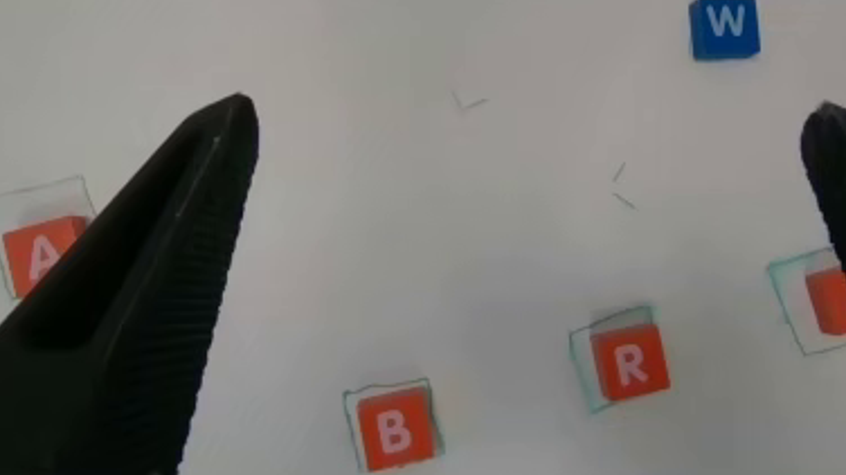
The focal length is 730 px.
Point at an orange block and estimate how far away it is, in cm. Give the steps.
Pixel: (394, 415)
Opposite edges: (391, 394), (404, 463)
Size in pixels = √((404 − 391)² + (463 − 394)²) = 70 px
Physical size ≈ 3.0 cm
Depth = focal length × physical size ÷ size in pixels = 730 × 3.0 ÷ 70 = 31.3 cm
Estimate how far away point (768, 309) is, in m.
0.360
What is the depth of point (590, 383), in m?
0.345
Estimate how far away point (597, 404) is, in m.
0.344
